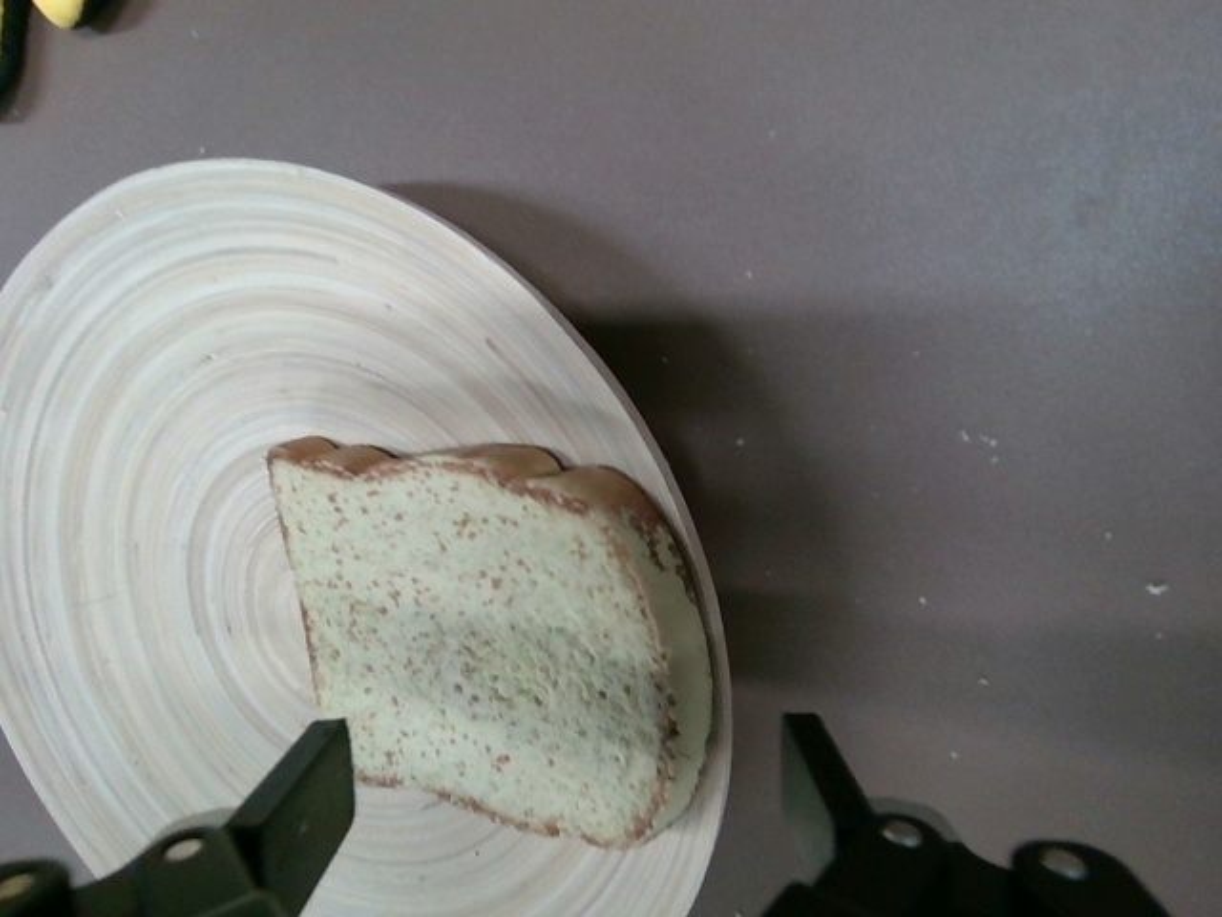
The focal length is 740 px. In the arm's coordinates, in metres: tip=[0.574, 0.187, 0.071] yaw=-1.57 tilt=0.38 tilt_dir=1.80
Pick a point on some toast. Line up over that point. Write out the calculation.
Toast: at (489, 642)
Spot straight below the gripper: (611, 674)
Offset right in the picture ≈ -0.039 m
Offset up in the picture ≈ 0.000 m
Picture right, in the arm's axes = (cos(yaw), sin(yaw)) = (cos(-1.57), sin(-1.57)) = (0.001, -1.000)
Picture up, in the arm's axes = (-sin(yaw), cos(yaw)) = (1.000, 0.001)
Move = offset right × picture right + offset up × picture up = -0.039 × (0.001, -1.000) + 0.000 × (1.000, 0.001) = (0.000, 0.039) m
New position = tip + move = (0.574, 0.187) + (0.000, 0.039) = (0.574, 0.226) m
Length of the move = √(0.000² + 0.039²) = 0.039 m
Lined up before the move (within 0.02 m)? 0.039 ≥ 0.02, so no
